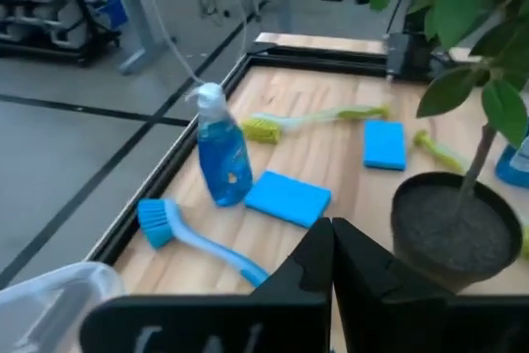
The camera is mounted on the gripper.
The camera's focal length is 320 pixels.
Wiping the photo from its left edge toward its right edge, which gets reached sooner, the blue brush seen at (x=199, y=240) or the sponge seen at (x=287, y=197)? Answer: the blue brush
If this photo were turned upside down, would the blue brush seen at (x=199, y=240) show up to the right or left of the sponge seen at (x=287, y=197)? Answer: right
